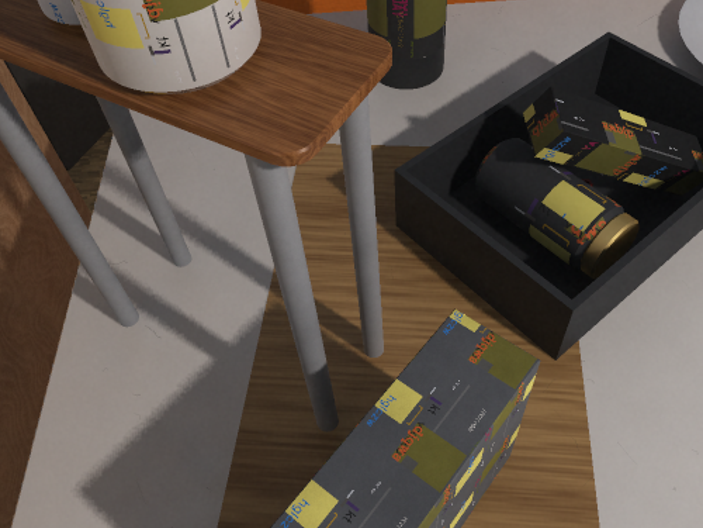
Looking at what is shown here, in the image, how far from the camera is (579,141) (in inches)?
21.43

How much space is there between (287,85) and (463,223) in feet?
0.887

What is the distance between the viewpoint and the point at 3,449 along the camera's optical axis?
859 mm

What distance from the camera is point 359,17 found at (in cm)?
86.6

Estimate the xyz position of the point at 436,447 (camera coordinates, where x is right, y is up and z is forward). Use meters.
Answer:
(0.046, -0.098, 0.354)

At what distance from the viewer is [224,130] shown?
291 mm

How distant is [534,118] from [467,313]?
17.6cm

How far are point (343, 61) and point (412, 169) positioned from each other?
0.928ft

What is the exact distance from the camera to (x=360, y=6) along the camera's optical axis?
100.2 cm

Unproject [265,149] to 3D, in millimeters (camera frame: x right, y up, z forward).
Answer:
(-36, 48, 283)

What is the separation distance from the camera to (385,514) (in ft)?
1.099

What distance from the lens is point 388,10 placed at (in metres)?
0.698

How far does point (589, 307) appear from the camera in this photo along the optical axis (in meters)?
0.512

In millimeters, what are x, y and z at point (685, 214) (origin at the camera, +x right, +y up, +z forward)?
(274, 41, 535)

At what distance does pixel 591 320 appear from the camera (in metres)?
0.541
